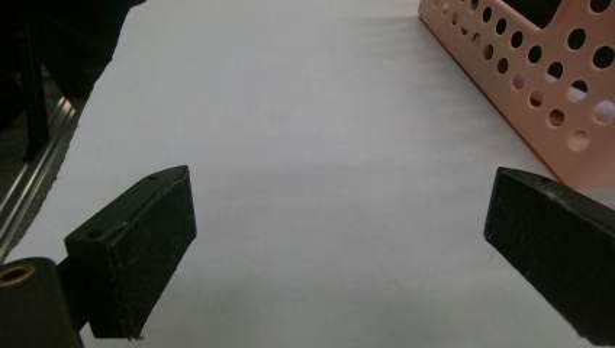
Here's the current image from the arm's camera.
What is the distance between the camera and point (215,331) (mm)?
114
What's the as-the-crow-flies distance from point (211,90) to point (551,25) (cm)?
19.1
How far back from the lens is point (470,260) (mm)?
136
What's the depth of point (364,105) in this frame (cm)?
20.2
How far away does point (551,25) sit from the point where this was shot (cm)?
15.9
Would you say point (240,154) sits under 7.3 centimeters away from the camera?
no
